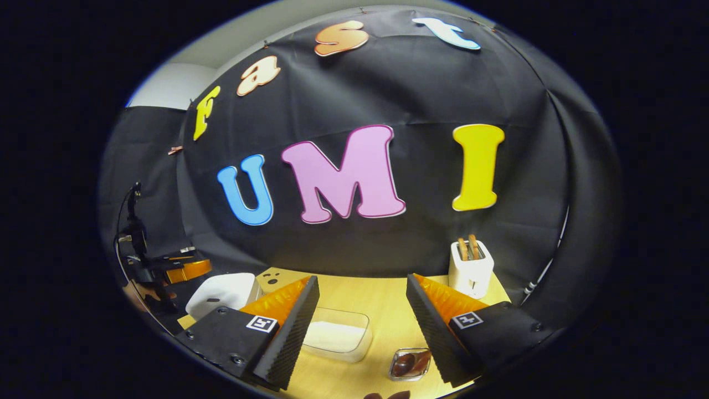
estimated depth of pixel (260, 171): 0.571 m
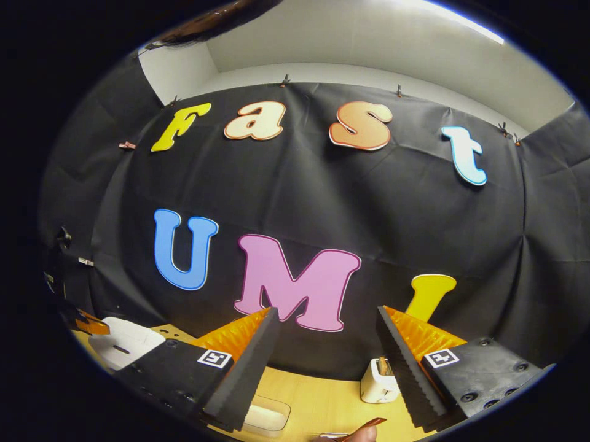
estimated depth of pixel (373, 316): 0.500 m
